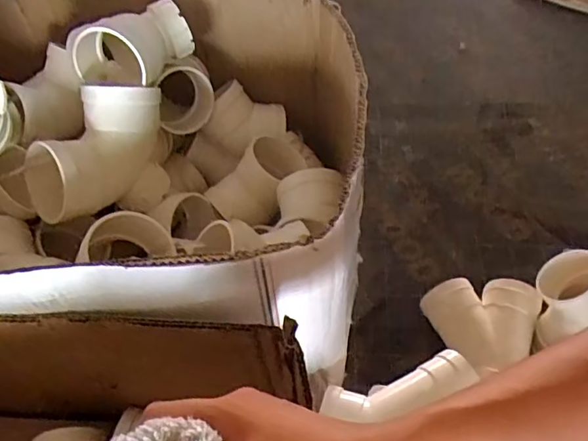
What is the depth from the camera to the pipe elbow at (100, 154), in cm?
54.7
